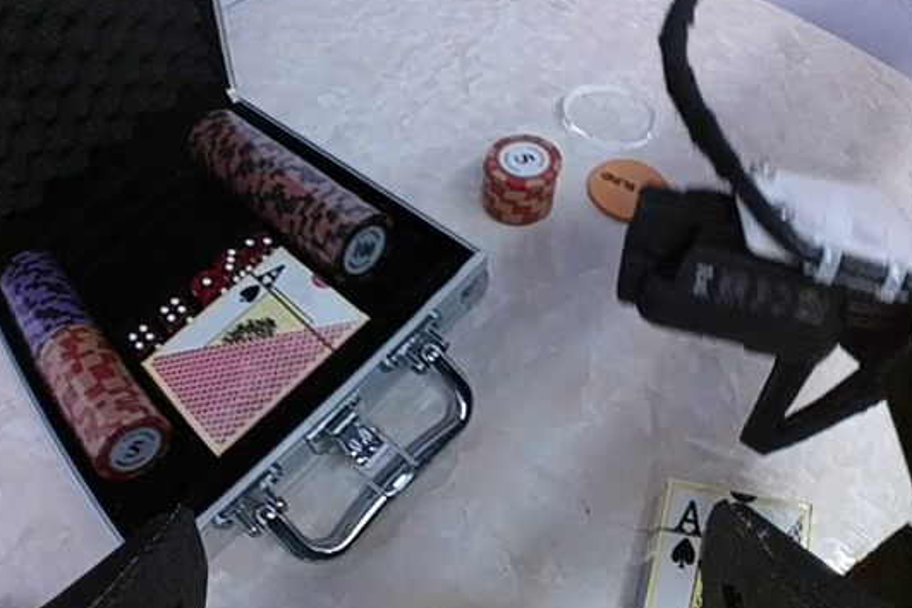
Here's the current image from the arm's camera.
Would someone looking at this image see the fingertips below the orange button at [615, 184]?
yes
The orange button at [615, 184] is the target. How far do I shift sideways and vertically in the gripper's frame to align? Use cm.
right 10.1cm, then down 2.9cm
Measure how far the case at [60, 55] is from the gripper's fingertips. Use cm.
29.4cm
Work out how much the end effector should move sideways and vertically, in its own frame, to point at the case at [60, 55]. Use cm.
left 19.4cm, then up 6.3cm
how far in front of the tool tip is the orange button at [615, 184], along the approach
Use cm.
26.2cm
